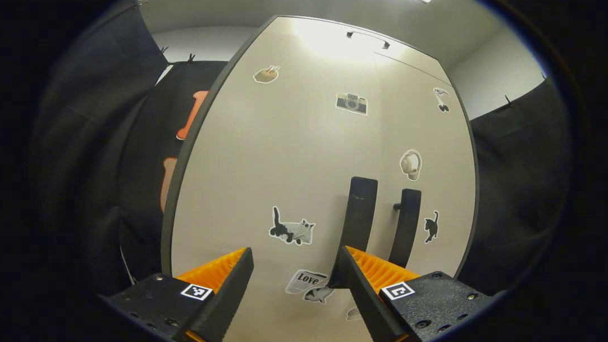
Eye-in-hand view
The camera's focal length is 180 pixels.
[request] Which is the far one, pixel [380, 198] or pixel [279, 260]? Tell me briefly.
[reply] Pixel [380, 198], I'd say.
[request] Answer this for the image: pixel [234, 49] closer to the camera than pixel [176, 174]? Write 1 for yes and 0 for no.
[reply] 0
[request] At what distance from the camera does pixel [199, 112] appear? [cm] Tell me briefly.
[reply] Roughly 22.0 cm.
[request] Need to know the nearer one: pixel [263, 187] or pixel [170, 166]. Answer in a sentence.
[reply] I'd say pixel [263, 187].
[request] What's the spatial distance between pixel [234, 49] and pixel [176, 174]? [cm] Tell me briefly.
[reply] roughly 108.7 cm
